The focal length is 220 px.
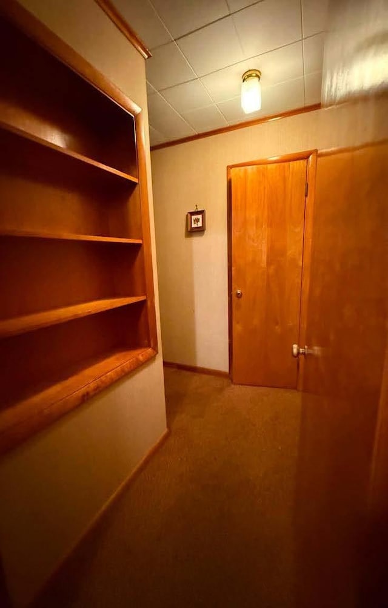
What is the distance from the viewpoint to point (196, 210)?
7.31 feet

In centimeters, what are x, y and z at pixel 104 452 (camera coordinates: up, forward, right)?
(-75, 110, -45)

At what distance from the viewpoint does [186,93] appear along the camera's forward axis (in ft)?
5.27

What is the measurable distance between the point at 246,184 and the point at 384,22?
182cm

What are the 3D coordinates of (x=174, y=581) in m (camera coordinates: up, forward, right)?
(-1.11, 0.87, -0.08)

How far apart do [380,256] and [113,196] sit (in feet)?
4.41

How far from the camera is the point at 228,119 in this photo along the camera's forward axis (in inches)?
76.1

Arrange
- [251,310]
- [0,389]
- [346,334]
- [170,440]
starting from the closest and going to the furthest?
[346,334]
[0,389]
[170,440]
[251,310]

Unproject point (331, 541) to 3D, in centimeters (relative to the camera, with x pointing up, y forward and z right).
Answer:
(-43, 40, 25)

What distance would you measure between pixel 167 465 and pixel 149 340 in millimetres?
806

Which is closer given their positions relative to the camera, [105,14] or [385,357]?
[385,357]

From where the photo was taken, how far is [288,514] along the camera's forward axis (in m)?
1.08

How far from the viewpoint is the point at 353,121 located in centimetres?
38

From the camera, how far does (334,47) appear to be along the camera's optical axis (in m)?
0.58

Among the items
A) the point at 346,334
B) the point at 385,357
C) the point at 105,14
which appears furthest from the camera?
the point at 105,14

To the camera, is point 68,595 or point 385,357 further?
point 68,595

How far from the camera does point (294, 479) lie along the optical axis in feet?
4.11

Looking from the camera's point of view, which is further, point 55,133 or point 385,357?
point 55,133

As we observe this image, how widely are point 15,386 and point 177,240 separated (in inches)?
74.9

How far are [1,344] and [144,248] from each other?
2.54 ft

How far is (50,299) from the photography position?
100 centimetres

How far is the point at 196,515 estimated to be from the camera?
1.10 meters

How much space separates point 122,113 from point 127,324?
3.77ft
